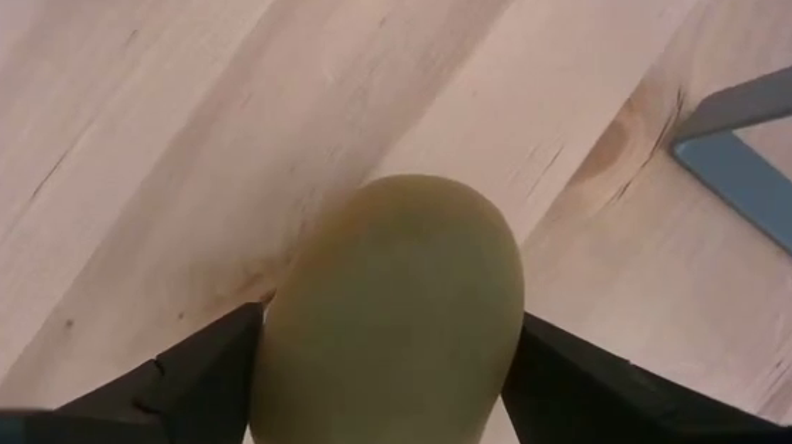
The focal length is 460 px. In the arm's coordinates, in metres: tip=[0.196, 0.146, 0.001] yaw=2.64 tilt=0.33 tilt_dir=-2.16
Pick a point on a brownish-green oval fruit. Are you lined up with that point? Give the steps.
Brownish-green oval fruit: pixel (386, 325)
Where the gripper would land: (385, 320)
Error right in the picture: about -0.004 m
Error up in the picture: about 0.005 m
Picture right, in the arm's axes = (cos(yaw), sin(yaw)) = (cos(2.64), sin(2.64)) = (-0.877, 0.481)
Picture up, in the arm's axes = (-sin(yaw), cos(yaw)) = (-0.481, -0.877)
Move = error right * picture right + error up * picture up = -0.004 * (-0.877, 0.481) + 0.005 * (-0.481, -0.877) = (0.001, -0.006) m
Target = tip + move = (0.196, 0.146) + (0.001, -0.006) = (0.197, 0.140) m
Length of the move = sqrt(0.001^2 + (-0.006)^2) = 0.006 m
Lined up (within 0.02 m)? 0.006 < 0.02, so yes
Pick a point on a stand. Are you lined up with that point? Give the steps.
Stand: pixel (743, 146)
Where the gripper would land: (385, 320)
Error right in the picture: about 0.100 m
Error up in the picture: about 0.044 m
Picture right, in the arm's axes = (cos(yaw), sin(yaw)) = (cos(2.64), sin(2.64)) = (-0.877, 0.481)
Picture up, in the arm's axes = (-sin(yaw), cos(yaw)) = (-0.481, -0.877)
Move = error right * picture right + error up * picture up = 0.100 * (-0.877, 0.481) + 0.044 * (-0.481, -0.877) = (-0.109, 0.010) m
Target = tip + move = (0.196, 0.146) + (-0.109, 0.010) = (0.087, 0.156) m
Length of the move = sqrt((-0.109)^2 + 0.010^2) = 0.109 m
Lined up (within 0.02 m)? 0.109 >= 0.02, so no
